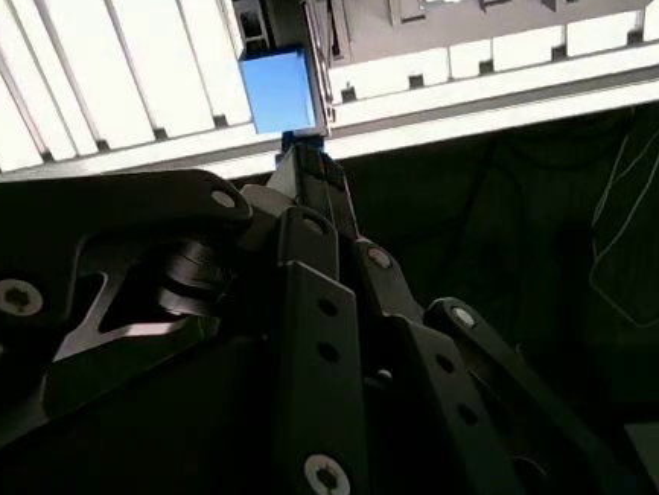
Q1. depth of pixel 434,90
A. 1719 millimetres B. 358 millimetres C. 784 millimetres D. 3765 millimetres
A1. B

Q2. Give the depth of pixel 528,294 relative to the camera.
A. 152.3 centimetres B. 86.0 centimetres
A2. A

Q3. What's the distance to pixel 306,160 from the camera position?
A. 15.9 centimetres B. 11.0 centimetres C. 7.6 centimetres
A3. A

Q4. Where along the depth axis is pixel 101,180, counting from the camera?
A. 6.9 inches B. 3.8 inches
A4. B

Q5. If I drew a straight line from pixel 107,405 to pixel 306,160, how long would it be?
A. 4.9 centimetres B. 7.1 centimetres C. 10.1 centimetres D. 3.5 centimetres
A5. C

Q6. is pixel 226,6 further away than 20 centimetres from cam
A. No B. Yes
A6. B

